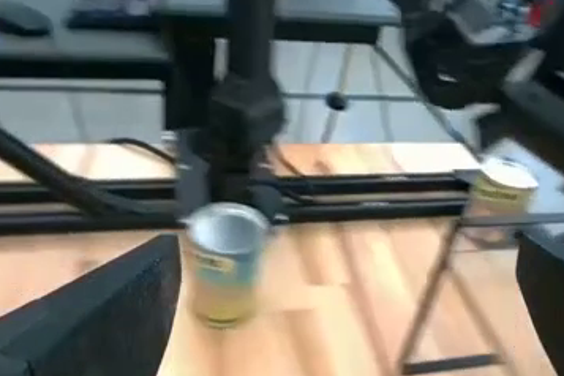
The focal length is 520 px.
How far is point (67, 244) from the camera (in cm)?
54.7
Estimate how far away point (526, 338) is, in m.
0.53
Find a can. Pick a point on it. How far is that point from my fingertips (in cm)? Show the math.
Where the fingertips would meet: at (360, 254), depth ≈ 10.9 cm
Can: at (226, 226), depth ≈ 46.1 cm
Forward = object depth - fingertip depth = 46.1 - 10.9 = 35.2 cm
Right of the fingertips ≈ -8.5 cm
Down from the fingertips ≈ 3.5 cm
Straight-line distance = √(forward² + right² + down²) = √(35.2² + (-8.5)² + 3.5²) = 36.4 cm
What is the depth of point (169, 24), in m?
0.85
